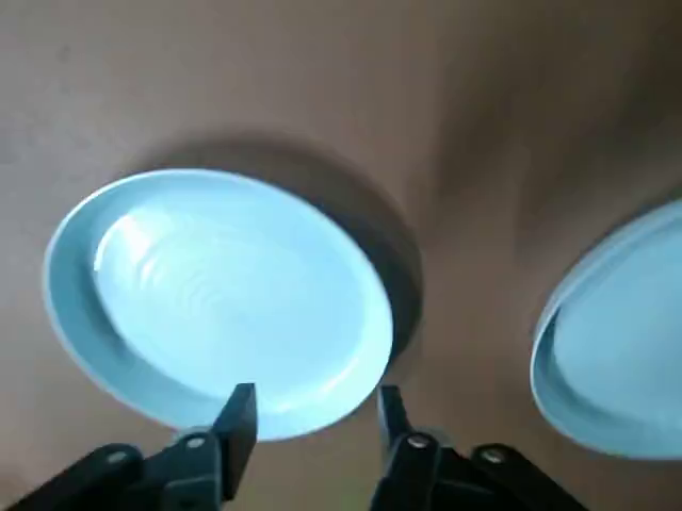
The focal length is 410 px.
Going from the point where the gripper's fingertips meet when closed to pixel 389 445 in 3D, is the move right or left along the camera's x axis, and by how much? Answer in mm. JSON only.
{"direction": "right", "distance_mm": 22}

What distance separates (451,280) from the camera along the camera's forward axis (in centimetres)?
21.7

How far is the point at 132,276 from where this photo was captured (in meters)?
0.23

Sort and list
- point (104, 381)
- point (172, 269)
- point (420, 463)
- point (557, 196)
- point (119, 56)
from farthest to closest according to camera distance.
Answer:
point (104, 381)
point (172, 269)
point (557, 196)
point (119, 56)
point (420, 463)

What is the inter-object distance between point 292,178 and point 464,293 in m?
0.11

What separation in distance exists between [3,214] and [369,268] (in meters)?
0.19

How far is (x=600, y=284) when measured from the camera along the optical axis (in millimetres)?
211

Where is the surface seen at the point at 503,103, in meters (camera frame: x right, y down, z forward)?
(0.067, -0.064, 0.170)

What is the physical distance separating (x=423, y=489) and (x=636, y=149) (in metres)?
0.17

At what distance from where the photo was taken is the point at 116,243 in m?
0.21

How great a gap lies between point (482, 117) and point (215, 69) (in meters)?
0.11

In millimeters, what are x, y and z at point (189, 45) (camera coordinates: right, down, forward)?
(-61, -85, 164)

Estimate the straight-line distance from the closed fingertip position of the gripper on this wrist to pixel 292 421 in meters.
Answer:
0.12

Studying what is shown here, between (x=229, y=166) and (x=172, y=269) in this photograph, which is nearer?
(x=229, y=166)

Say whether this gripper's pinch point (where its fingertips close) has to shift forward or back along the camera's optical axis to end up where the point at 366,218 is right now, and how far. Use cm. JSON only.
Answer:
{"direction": "forward", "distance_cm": 4.6}

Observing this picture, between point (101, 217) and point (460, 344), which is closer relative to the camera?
point (101, 217)

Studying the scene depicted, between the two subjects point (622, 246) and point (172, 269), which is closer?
point (622, 246)

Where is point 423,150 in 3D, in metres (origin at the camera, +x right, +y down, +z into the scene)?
(0.036, -0.047, 0.182)

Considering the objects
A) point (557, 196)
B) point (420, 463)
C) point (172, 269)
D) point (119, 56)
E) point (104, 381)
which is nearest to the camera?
point (420, 463)

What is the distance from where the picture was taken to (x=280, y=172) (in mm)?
191

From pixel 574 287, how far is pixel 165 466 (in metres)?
0.20

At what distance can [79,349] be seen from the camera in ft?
0.78

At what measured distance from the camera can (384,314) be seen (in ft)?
0.71

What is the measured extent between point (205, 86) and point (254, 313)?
121mm

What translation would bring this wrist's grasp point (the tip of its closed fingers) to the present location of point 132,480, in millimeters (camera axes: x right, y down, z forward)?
(-42, -1, -57)

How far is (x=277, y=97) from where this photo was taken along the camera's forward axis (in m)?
0.17

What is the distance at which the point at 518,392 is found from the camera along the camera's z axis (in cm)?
25.8
